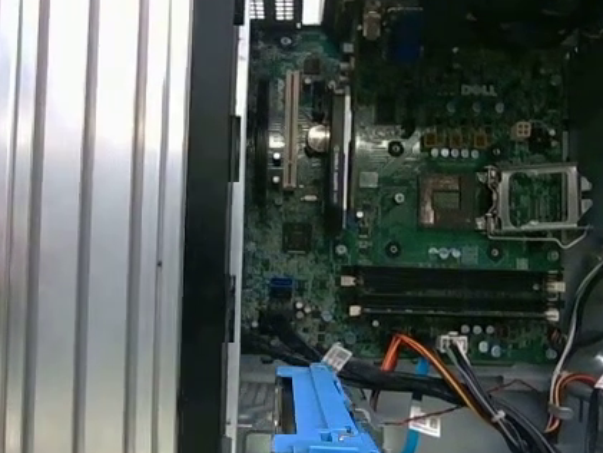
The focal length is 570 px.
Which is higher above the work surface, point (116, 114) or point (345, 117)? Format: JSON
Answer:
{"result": "point (345, 117)"}
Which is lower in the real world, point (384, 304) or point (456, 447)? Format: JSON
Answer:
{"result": "point (456, 447)"}
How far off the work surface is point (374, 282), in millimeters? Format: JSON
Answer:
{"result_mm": 26}
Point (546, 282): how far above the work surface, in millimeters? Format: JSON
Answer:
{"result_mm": 26}
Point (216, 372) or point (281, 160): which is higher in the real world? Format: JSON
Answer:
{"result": "point (216, 372)"}
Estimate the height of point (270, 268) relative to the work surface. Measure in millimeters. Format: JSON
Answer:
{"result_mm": 18}
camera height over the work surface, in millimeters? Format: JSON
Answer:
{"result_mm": 436}
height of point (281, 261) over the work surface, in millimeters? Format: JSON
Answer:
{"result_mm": 17}
